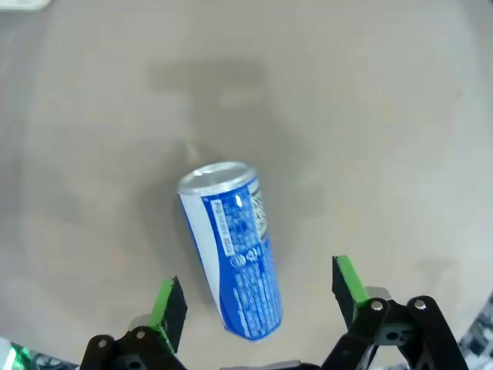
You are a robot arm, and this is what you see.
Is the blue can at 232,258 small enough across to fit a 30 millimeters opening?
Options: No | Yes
No
